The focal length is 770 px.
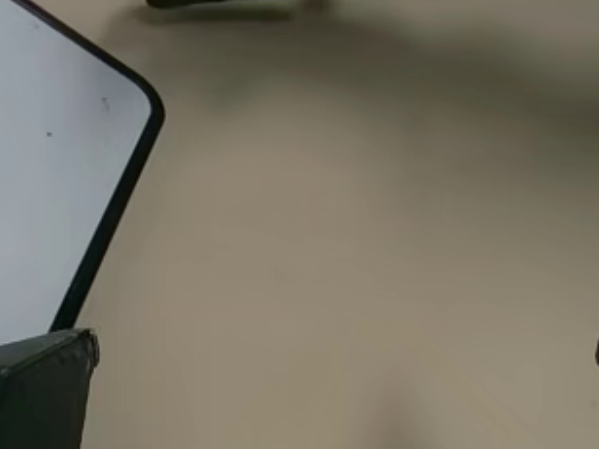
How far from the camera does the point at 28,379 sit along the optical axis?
7.7 centimetres

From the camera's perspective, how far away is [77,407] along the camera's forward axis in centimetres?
9.4

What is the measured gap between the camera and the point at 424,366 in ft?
0.616

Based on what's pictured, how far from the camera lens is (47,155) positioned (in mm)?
213

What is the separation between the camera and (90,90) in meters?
0.243

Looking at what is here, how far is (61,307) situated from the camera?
0.186 m

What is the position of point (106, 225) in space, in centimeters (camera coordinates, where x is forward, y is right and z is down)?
(21.4, -5.4, 0.0)

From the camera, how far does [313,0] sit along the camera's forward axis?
1.127 feet

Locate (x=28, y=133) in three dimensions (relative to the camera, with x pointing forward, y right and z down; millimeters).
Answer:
(212, -74, -25)

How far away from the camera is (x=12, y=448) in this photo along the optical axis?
71 millimetres

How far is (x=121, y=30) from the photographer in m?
0.331
